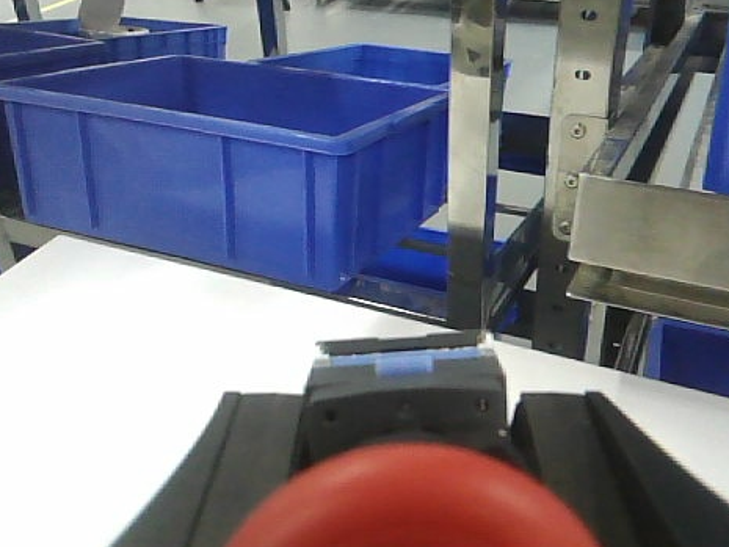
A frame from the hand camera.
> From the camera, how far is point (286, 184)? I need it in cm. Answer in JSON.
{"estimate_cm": 78.5}
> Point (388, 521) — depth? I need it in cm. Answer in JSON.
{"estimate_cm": 7.6}
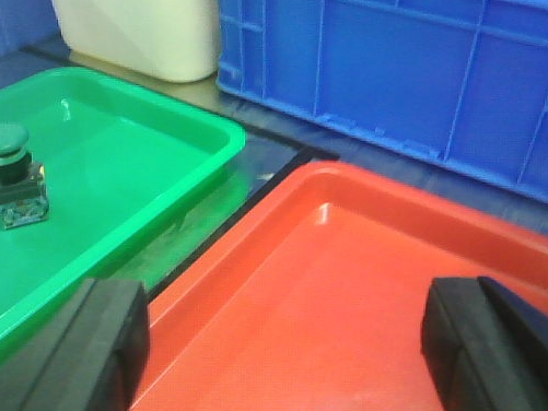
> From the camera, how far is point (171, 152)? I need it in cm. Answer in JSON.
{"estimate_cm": 50.7}
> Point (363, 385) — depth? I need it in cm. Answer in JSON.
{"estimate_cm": 32.5}
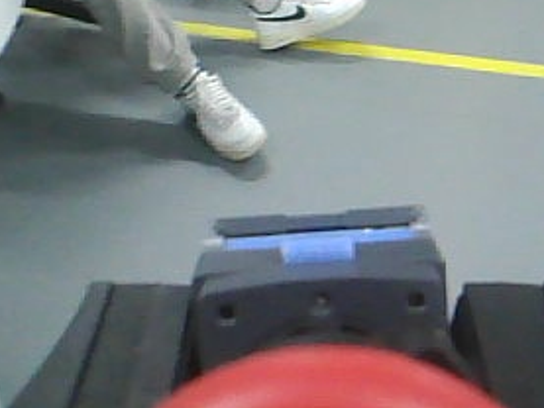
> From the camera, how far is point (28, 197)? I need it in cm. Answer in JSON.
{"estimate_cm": 191.0}
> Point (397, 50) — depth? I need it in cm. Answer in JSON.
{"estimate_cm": 227.9}
